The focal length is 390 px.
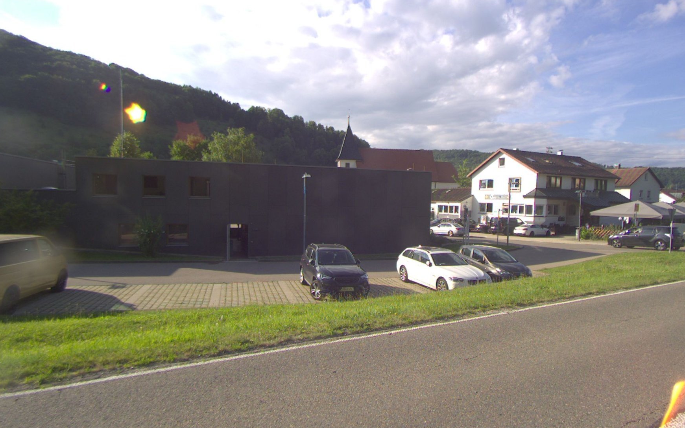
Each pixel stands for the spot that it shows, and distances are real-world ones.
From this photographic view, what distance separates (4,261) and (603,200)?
180ft

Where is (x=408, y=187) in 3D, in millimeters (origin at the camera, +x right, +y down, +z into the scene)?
(4755, -1783, 27555)

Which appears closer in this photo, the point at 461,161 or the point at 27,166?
the point at 27,166

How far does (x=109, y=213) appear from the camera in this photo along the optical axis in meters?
22.4

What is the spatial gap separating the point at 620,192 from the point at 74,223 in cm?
6863

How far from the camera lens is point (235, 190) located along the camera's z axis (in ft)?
79.4

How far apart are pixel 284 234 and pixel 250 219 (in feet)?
7.81

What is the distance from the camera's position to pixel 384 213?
88.8 feet

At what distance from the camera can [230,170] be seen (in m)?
24.1

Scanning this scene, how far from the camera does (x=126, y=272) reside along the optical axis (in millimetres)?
16290

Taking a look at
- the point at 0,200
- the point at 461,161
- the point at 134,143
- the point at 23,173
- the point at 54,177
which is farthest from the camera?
the point at 461,161

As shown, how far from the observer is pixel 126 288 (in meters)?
13.5

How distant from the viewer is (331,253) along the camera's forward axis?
14086mm

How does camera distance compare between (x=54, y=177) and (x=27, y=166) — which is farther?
(x=54, y=177)

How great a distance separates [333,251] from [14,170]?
2088 cm

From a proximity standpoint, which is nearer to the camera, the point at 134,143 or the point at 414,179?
the point at 414,179

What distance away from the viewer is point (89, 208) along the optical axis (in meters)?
22.1

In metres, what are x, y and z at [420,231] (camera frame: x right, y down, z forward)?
(5.63, 1.19, 27.94)

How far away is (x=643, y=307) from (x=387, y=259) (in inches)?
623

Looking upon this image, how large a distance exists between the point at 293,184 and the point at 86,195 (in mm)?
11708

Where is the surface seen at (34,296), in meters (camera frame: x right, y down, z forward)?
(-9.33, 2.41, 11.86)

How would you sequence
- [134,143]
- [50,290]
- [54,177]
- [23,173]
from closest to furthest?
[50,290] < [23,173] < [54,177] < [134,143]

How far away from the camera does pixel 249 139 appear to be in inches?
2520
